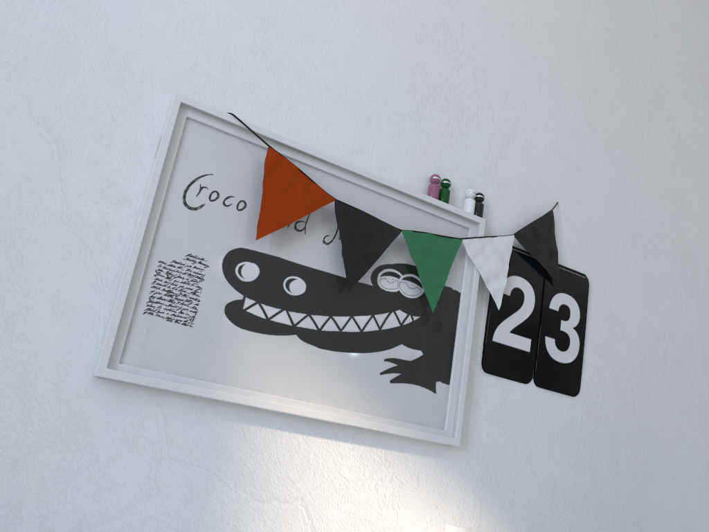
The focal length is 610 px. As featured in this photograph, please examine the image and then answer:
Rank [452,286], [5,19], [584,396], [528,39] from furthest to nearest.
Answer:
1. [528,39]
2. [584,396]
3. [452,286]
4. [5,19]

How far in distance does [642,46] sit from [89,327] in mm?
1722

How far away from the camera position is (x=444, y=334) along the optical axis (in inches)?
49.7

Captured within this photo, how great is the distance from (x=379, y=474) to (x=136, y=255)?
0.60 meters

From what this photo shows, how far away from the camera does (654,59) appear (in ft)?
6.07

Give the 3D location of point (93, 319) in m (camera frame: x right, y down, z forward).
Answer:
(-0.41, 0.08, 0.96)

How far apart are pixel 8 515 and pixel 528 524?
3.27ft

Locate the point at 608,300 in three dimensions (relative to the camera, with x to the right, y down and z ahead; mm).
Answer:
(650, 76, 1568)

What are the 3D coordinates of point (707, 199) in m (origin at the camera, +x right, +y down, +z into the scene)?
(1.08, -0.22, 1.87)

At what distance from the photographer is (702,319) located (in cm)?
175

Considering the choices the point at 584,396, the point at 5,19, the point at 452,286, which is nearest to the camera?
the point at 5,19

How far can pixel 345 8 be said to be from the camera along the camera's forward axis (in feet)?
4.28

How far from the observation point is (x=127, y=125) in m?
1.04

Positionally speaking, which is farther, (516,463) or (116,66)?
(516,463)

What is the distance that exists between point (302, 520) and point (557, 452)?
25.1 inches

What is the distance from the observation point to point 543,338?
4.66 ft

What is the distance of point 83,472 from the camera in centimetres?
92

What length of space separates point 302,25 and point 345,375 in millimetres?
706

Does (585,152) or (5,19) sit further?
(585,152)

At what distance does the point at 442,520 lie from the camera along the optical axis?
1215 mm

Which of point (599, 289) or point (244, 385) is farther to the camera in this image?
point (599, 289)

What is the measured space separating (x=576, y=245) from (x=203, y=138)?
0.96m

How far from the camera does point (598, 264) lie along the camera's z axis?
5.16 ft
